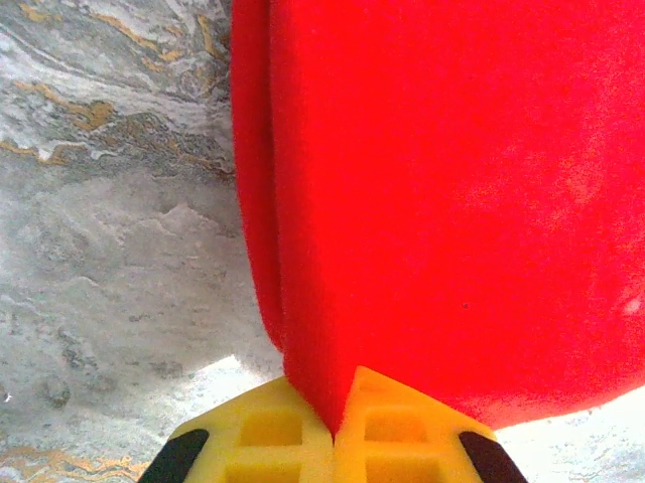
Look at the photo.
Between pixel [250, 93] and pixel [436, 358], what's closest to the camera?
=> pixel [250, 93]
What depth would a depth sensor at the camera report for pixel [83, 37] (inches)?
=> 3.0
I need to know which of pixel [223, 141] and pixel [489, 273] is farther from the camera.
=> pixel [489, 273]
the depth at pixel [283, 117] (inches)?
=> 3.5
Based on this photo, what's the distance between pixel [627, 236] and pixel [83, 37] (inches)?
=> 6.9
